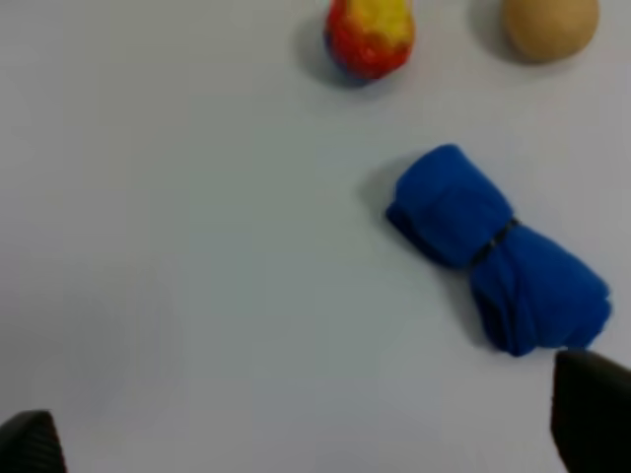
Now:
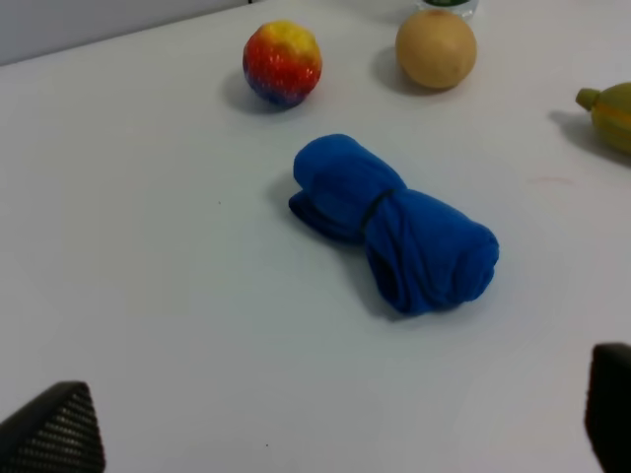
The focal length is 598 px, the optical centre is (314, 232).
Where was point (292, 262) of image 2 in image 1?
[392, 283]
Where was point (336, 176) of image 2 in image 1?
[443, 215]
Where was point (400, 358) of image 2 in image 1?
[504, 395]
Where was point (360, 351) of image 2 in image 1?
[465, 386]
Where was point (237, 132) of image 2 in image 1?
[319, 112]
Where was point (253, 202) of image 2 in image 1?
[346, 208]
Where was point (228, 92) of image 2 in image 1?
[303, 52]
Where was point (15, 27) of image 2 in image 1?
out of view
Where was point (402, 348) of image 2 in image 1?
[506, 384]
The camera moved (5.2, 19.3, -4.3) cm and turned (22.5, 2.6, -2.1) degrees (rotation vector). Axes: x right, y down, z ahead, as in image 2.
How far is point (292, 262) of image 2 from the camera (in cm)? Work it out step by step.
In image 1: (392, 283)
Lens distortion: small
Without the rotation = (392, 283) rotated by (-22.5, -2.6, 2.1) degrees = (365, 543)
Parallax in y = 543 - 262 = 281 px
Pixels from centre = 543 - 232 = 311 px
Depth = (focal length * move down - pixels from centre * move ahead) / parallax = (598 * 19.3 - 311 * (-4.3)) / 281 = (11541.4 - (-1337.3)) / 281 = 12878.7 / 281 = 45.8 cm
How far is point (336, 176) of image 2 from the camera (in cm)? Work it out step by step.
In image 1: (443, 215)
Lens distortion: small
Without the rotation = (443, 215) rotated by (-22.5, -2.6, 2.1) degrees = (419, 464)
Parallax in y = 464 - 176 = 288 px
Pixels from centre = 464 - 232 = 232 px
Depth = (focal length * move down - pixels from centre * move ahead) / parallax = (598 * 19.3 - 232 * (-4.3)) / 288 = (11541.4 - (-997.6)) / 288 = 12539 / 288 = 43.5 cm
